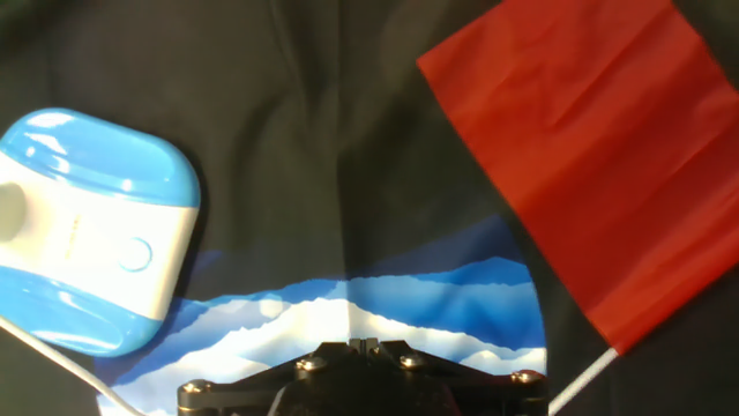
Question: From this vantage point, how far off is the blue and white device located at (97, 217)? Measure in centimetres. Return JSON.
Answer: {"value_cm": 38.2}

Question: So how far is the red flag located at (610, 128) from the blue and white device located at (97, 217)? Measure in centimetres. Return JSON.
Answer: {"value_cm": 39.6}

